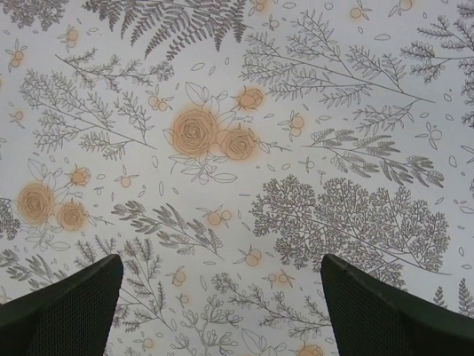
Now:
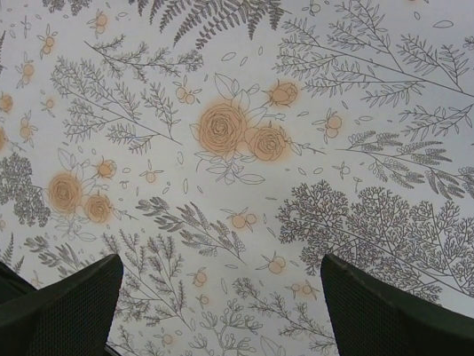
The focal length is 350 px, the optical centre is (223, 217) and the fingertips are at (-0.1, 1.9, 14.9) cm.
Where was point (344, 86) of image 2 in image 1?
[303, 90]
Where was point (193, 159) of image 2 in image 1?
[168, 162]
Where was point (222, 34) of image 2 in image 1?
[191, 46]
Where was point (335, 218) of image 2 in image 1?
[305, 209]
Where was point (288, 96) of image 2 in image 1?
[255, 100]
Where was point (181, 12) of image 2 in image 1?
[151, 28]
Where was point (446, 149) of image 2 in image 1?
[395, 141]
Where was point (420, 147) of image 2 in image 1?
[373, 141]
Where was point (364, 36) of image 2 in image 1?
[318, 47]
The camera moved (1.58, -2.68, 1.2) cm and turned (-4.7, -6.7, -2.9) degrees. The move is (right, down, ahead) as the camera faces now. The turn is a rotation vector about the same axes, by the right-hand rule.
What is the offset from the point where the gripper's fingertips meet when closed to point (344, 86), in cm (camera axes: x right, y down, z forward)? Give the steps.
Match in image 1: (303, 90)
Lens distortion: small
Without the rotation = (303, 90) rotated by (4.7, 6.7, 2.9) degrees = (359, 57)
Parallax in y = 57 - 86 = -29 px
Pixels from centre = 57 - 217 = -160 px
Depth = (focal length · move down - pixels from centre · move ahead) / parallax = (350 · (-2.68) - (-160) · 1.2) / (-29) = (-938 - (-192)) / (-29) = -746 / (-29) = 25.7 cm
Right of the camera = (x - centre x) · depth / focal length = (344 - 223) · 25.7 / 350 = 8.9 cm
Down from the camera = (y - centre y) · depth / focal length = (86 - 217) · 25.7 / 350 = -9.6 cm
Offset = (right, down, depth) - fingertips = (8.9, -9.6, 25.7) - (-0.1, 1.9, 14.9) = (9.0, -11.5, 10.8) cm
Between the fingers? no
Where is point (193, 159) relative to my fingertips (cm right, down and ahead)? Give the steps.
Match in image 1: (168, 162)
Lens distortion: small
Without the rotation = (168, 162) rotated by (4.7, 6.7, 2.9) degrees = (212, 131)
Parallax in y = 131 - 159 = -28 px
Pixels from centre = 131 - 217 = -86 px
Depth = (focal length · move down - pixels from centre · move ahead) / parallax = (350 · (-2.68) - (-86) · 1.2) / (-28) = (-938 - (-103.2)) / (-28) = -834.8 / (-28) = 29.8 cm
Right of the camera = (x - centre x) · depth / focal length = (193 - 223) · 29.8 / 350 = -2.6 cm
Down from the camera = (y - centre y) · depth / focal length = (159 - 217) · 29.8 / 350 = -4.9 cm
Offset = (right, down, depth) - fingertips = (-2.6, -4.9, 29.8) - (-0.1, 1.9, 14.9) = (-2.5, -6.8, 14.9) cm
Between the fingers? no
